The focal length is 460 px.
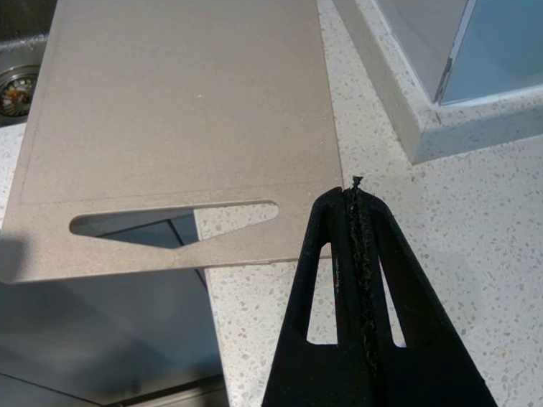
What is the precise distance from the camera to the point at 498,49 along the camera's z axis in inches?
11.19

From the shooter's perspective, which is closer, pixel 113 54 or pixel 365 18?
pixel 365 18

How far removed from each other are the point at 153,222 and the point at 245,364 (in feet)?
0.412

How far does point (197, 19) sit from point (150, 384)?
804 millimetres

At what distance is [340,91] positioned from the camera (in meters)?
0.388

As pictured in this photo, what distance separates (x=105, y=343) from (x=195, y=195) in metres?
0.412

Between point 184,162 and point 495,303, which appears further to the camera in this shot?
point 184,162

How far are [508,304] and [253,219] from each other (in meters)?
0.183

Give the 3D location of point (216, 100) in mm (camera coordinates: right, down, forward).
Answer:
(-45, -85, 391)

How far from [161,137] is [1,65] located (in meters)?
0.530

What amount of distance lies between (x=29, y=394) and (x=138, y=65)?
2.202 feet

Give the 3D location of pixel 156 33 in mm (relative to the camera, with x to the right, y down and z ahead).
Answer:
(-103, -154, 434)

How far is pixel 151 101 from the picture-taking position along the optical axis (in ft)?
1.296

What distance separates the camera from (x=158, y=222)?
346mm

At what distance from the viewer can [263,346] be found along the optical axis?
293 millimetres

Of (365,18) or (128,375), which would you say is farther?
(128,375)

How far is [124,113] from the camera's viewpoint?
39.1cm

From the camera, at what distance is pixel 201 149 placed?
1.207 feet

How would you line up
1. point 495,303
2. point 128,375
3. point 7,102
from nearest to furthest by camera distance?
point 495,303
point 7,102
point 128,375

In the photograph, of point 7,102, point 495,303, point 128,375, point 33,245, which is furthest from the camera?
point 128,375

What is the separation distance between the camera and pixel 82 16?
1.484ft

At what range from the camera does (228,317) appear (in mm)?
305

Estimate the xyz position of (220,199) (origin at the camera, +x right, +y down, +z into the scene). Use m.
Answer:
(-0.037, -0.003, 0.345)
